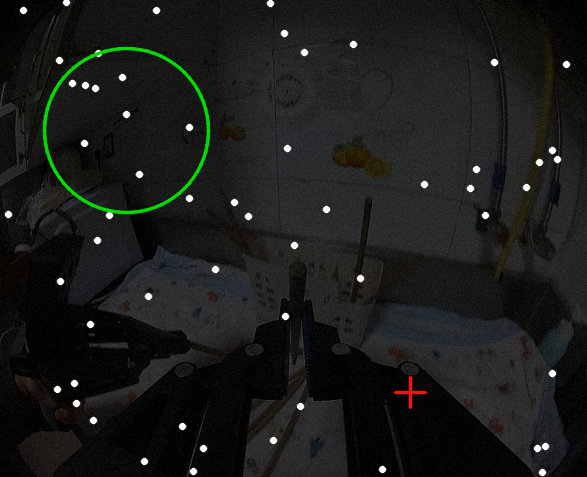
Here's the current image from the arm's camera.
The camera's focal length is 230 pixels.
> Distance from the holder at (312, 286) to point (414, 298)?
23.9 centimeters
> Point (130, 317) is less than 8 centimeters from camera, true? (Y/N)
N
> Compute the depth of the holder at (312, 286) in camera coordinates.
28.6 centimeters
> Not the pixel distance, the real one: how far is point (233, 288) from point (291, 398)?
27.3 centimeters
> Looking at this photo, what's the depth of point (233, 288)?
47.3 centimeters
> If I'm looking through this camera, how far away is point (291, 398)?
26.3 centimeters
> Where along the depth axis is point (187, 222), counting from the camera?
53.0 centimeters
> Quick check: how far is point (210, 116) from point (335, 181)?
28.5 centimeters
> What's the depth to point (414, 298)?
38.6 centimeters
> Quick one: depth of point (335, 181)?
36.7 centimeters
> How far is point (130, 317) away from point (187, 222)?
38.6 centimeters
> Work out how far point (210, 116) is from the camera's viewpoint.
37.9 centimeters
